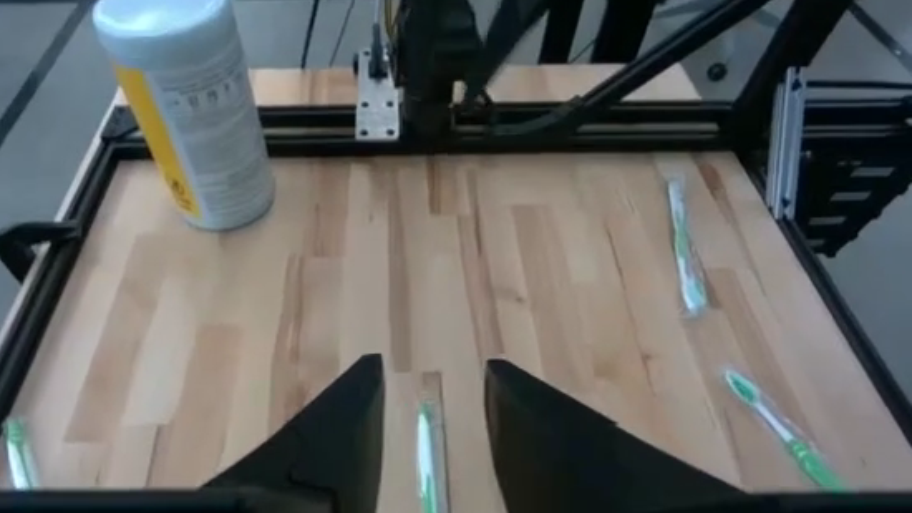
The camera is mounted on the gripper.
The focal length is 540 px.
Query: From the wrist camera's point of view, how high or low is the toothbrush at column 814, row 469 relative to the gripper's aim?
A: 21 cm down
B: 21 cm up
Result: A
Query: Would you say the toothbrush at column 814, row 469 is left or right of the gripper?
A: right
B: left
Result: A
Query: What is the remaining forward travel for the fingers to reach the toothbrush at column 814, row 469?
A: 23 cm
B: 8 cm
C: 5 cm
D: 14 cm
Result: A
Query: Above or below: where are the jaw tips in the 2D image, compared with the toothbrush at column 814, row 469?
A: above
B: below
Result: A
